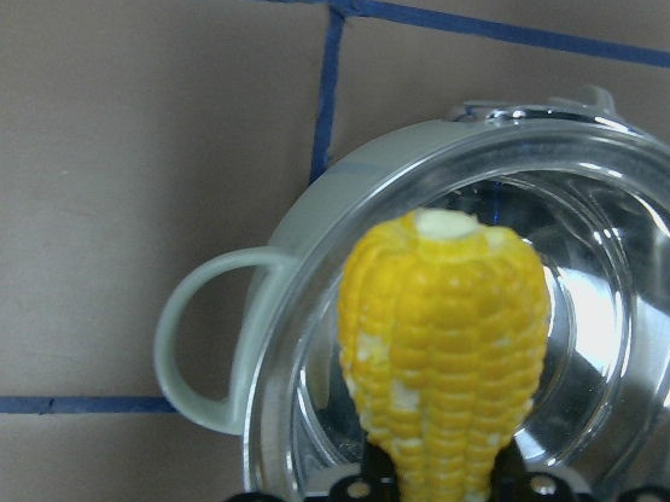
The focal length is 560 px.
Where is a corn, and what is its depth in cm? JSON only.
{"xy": [443, 302], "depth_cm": 10.7}
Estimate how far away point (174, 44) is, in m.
0.30
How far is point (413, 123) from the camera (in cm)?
33.7
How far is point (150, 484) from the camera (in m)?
0.34
